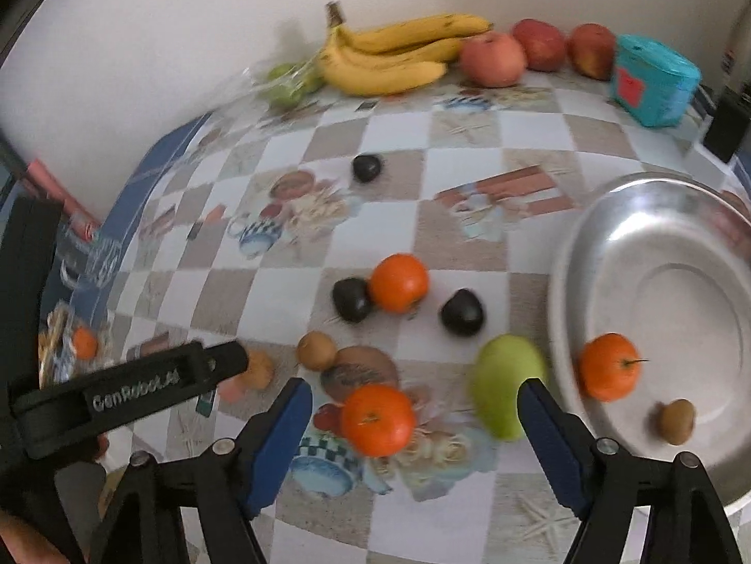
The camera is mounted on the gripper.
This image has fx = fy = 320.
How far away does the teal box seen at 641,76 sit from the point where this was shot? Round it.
7 in
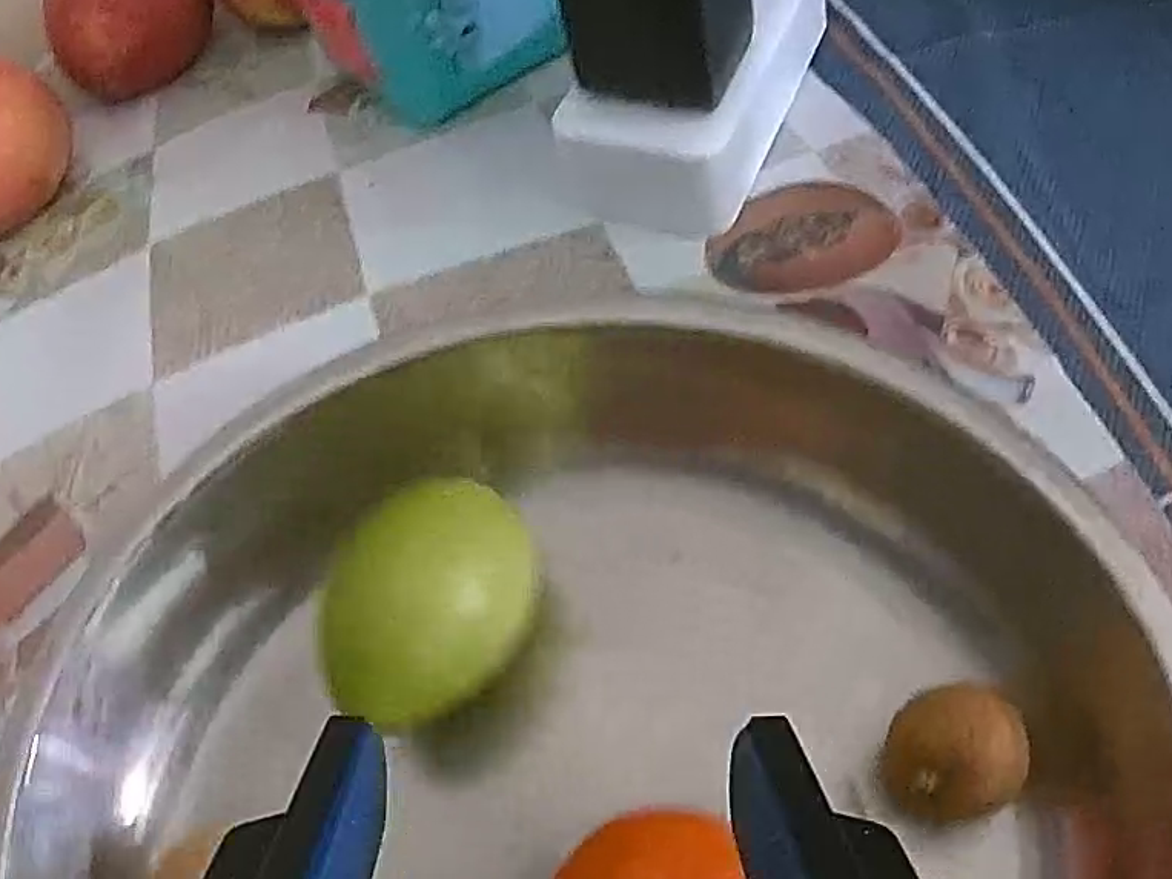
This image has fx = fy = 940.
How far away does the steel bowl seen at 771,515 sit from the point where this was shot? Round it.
8 in
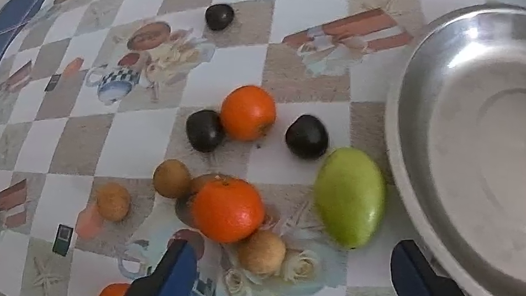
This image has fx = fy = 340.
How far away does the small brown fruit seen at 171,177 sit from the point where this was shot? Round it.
8 in
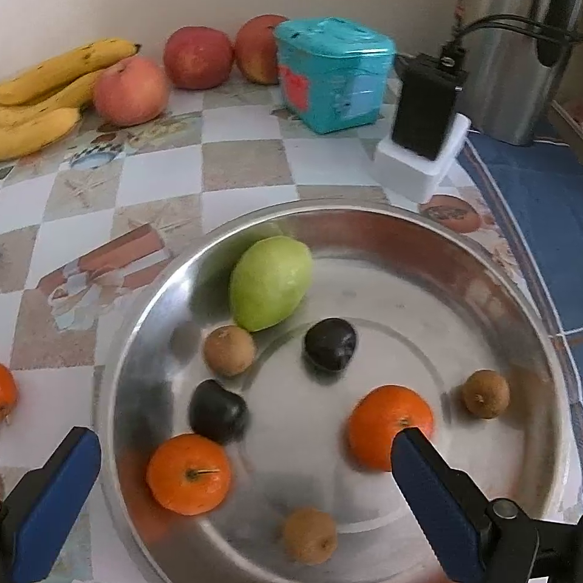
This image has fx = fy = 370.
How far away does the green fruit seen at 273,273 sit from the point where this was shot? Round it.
7 in
